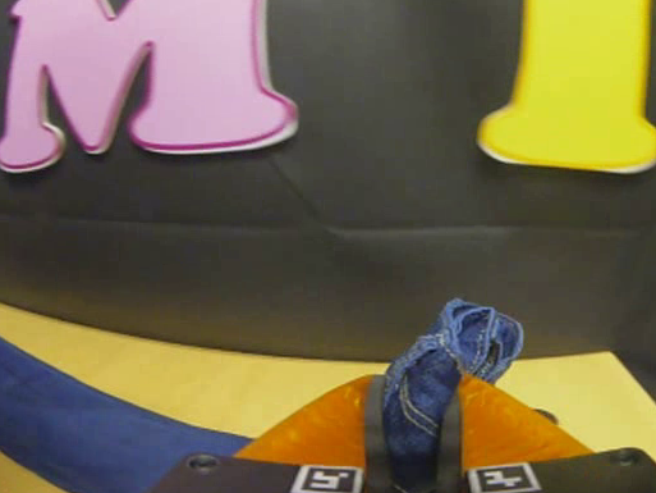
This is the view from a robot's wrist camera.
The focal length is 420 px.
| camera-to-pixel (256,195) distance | 40.0 cm |
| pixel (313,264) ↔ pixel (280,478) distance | 35.8 cm |
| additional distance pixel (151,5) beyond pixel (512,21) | 4.6 cm |
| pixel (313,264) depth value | 42.9 cm |
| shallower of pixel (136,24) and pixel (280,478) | Pixel (280,478) |
